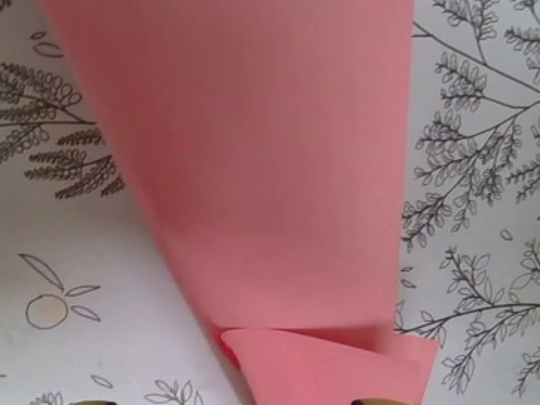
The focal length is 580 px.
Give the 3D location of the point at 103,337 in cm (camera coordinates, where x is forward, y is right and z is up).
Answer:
(12.7, -3.7, -3.0)

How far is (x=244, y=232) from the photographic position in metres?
0.132

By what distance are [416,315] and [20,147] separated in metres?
0.116

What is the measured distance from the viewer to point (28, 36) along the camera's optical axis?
0.358 ft

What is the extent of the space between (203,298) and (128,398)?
29mm

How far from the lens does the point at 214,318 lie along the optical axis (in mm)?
137

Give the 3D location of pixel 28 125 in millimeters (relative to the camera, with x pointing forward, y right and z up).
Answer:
(112, -48, 15)

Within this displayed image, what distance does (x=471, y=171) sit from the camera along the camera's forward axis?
168 mm

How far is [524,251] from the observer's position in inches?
7.26

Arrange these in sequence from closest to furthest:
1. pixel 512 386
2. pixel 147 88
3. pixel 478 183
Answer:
pixel 147 88
pixel 478 183
pixel 512 386

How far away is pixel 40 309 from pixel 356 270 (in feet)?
0.246

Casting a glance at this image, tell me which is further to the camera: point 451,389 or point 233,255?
point 451,389

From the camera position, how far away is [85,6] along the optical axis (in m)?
0.112

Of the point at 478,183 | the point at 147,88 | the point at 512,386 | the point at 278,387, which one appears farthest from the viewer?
the point at 512,386

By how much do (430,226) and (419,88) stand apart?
3.8 cm

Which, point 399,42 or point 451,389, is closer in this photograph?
point 399,42

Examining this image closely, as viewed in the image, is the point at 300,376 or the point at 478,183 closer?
the point at 300,376

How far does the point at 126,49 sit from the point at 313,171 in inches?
1.98

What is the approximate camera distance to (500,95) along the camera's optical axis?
168 mm

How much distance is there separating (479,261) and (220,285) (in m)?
0.085

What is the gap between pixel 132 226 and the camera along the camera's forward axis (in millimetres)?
125

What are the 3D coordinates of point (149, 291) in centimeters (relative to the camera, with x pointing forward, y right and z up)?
(13.0, -2.8, -2.0)

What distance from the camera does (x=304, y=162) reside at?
136mm
